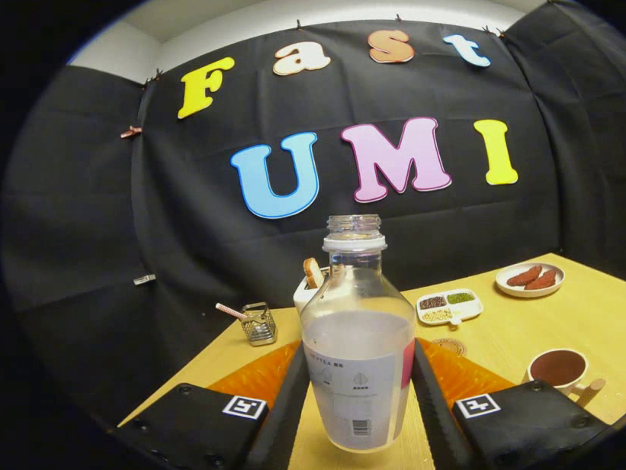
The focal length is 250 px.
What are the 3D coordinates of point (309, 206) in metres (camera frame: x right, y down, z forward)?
(-0.012, -0.106, 0.808)

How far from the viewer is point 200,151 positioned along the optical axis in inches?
32.92

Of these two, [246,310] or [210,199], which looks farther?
[210,199]

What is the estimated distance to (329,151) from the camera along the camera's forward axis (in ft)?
2.58

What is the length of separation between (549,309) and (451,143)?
69.9 cm

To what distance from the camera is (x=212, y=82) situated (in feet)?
2.67

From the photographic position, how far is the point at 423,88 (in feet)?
2.38

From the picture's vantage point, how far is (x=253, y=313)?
2.028ft

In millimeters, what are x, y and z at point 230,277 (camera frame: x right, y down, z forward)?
(-302, 170, 861)

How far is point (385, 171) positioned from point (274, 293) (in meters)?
0.60

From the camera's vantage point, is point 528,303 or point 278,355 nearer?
point 278,355

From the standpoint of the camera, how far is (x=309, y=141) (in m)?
0.79

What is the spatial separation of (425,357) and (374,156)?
2.532 ft

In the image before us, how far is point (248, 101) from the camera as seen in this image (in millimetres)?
802

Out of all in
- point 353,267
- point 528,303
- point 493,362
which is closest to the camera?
point 353,267

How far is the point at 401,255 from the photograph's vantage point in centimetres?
78.9

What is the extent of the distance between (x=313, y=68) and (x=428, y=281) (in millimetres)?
1023

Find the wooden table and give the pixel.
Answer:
[602,320]
